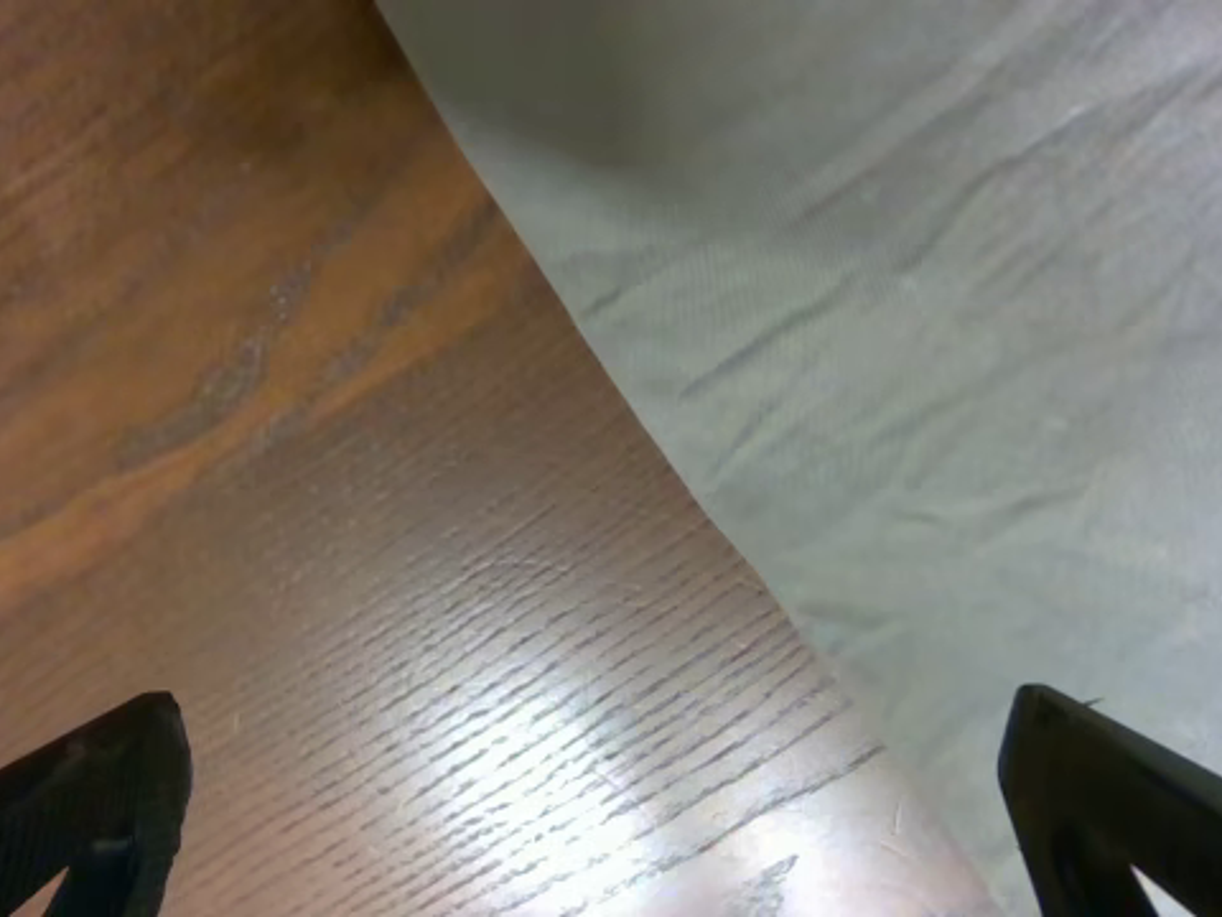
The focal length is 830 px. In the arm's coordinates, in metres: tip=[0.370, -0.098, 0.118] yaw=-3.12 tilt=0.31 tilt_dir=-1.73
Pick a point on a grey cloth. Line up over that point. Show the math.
Grey cloth: at (971, 245)
Going straight down, the gripper lands at: (563, 529)
Offset right in the picture ≈ 0.094 m
Offset up in the picture ≈ 0.072 m
Picture right, in the arm's axes = (cos(yaw), sin(yaw)) = (cos(-3.12), sin(-3.12)) = (-1.000, -0.022)
Picture up, in the arm's axes = (-sin(yaw), cos(yaw)) = (0.022, -1.000)
Move = offset right × picture right + offset up × picture up = 0.094 × (-1.000, -0.022) + 0.072 × (0.022, -1.000) = (-0.092, -0.074) m
New position = tip + move = (0.370, -0.098) + (-0.092, -0.074) = (0.278, -0.172) m
Length of the move = √((-0.092)² + (-0.074)²) = 0.118 m
Lined up already (within 0.02 m)? 0.118 ≥ 0.02, so no
